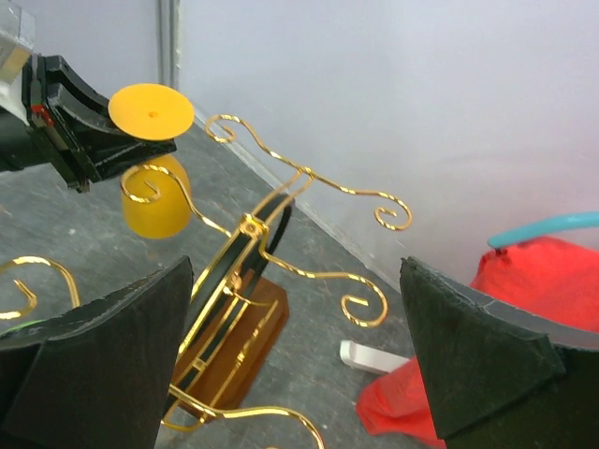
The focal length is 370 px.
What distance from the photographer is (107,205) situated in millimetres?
604

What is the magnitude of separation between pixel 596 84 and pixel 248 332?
48.7 cm

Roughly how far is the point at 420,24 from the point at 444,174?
0.18 metres

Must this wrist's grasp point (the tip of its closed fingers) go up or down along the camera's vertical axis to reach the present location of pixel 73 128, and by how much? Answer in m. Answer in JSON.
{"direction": "up", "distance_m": 0.096}

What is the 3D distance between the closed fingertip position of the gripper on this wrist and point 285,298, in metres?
0.44

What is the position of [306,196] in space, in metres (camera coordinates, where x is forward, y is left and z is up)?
(0.692, -0.014, 0.054)

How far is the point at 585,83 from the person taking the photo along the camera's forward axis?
34.7 centimetres

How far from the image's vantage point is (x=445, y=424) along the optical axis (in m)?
0.10

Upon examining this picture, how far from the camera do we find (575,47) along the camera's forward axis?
339mm

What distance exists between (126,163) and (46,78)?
0.312ft

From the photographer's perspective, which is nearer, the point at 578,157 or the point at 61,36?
the point at 578,157

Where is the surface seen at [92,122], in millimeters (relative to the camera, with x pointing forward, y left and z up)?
(303, 173, 87)

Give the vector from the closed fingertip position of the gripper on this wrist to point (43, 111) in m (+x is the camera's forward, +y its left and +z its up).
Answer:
(0.124, 0.191, 0.103)

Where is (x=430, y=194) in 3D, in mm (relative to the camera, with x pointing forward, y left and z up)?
(513, -184, 45)

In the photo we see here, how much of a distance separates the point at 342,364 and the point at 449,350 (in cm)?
47.4

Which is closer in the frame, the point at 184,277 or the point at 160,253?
the point at 184,277

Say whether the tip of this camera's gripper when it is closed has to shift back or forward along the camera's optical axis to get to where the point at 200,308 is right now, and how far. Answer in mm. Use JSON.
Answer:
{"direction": "forward", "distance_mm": 102}

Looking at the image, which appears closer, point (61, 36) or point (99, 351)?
point (99, 351)

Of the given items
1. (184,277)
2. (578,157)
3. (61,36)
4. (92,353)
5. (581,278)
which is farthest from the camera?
(61,36)

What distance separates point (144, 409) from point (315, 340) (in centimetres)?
47.4

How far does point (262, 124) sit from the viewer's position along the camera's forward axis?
2.222 feet

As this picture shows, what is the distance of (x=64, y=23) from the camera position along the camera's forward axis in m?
0.58

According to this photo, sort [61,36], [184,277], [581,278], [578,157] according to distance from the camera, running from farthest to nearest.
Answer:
[61,36] > [578,157] > [581,278] > [184,277]

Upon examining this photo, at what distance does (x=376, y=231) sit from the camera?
24.22 inches

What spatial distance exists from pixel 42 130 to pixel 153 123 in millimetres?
88

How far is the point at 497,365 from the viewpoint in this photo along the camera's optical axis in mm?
77

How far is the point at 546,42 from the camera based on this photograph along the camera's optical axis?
0.35 meters
